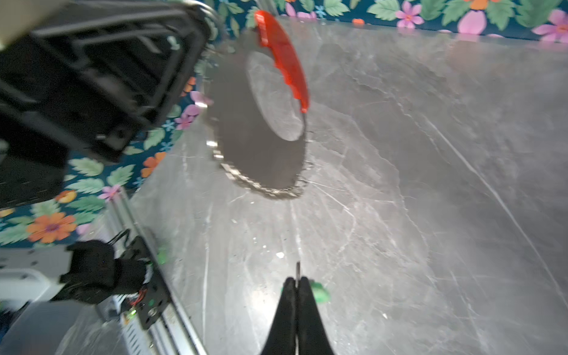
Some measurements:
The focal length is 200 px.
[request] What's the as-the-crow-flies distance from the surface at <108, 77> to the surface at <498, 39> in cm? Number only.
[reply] 58.2
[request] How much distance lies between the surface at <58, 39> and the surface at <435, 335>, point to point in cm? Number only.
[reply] 40.7
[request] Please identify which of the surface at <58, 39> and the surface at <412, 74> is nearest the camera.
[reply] surface at <58, 39>
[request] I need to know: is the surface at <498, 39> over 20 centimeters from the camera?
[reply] yes
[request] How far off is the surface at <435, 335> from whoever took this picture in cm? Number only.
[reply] 24.4
